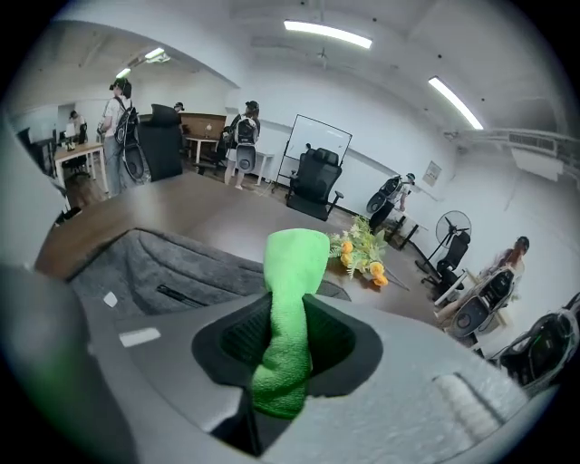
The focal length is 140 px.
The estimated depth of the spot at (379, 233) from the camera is 39.0 cm.
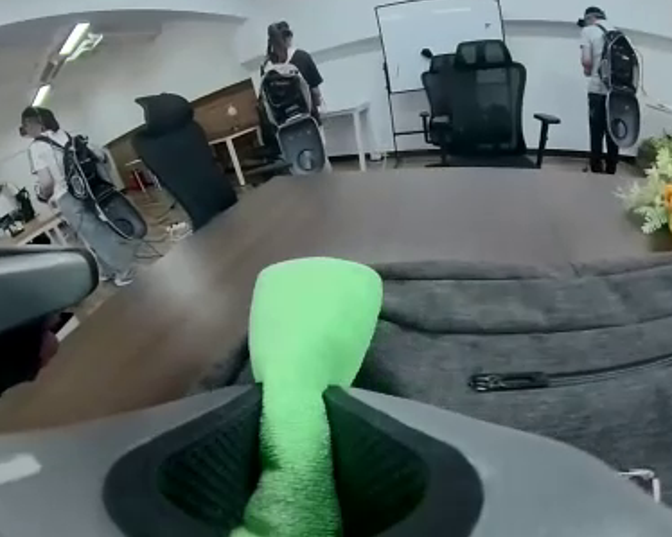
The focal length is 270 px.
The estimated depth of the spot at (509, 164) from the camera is 134.9 cm.
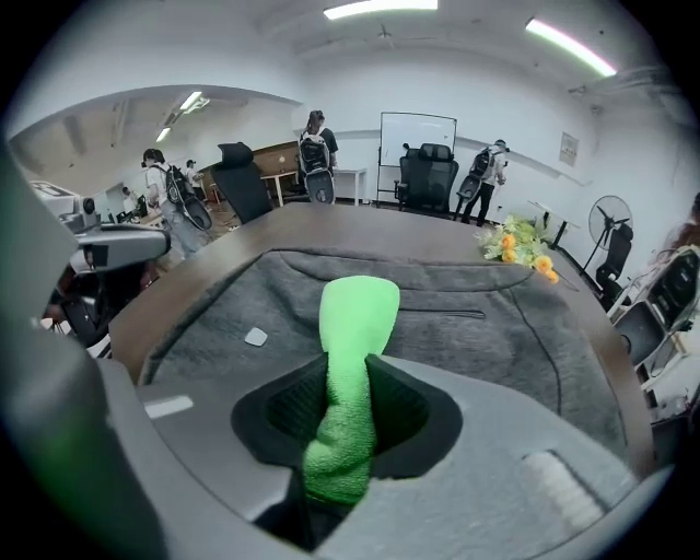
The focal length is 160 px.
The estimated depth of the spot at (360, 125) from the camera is 239.8 cm.
